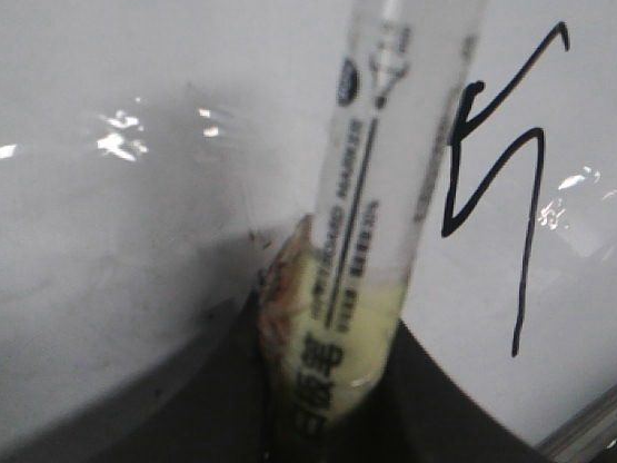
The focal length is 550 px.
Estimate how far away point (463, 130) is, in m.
0.154
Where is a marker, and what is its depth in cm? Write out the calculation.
Position in the image: (334, 295)
Edge pixels: (323, 169), (430, 198)
Size in the image = sqrt((430 - 323)^2 + (198 - 169)^2) = 111 px
True size: about 1.5 cm
Depth = focal length * true size / size in the image = 550 * 1.5 / 111 = 7.4 cm
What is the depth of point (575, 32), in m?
0.173
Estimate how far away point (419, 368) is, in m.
0.083
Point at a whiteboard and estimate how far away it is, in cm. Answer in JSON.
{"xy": [192, 37], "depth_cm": 10.8}
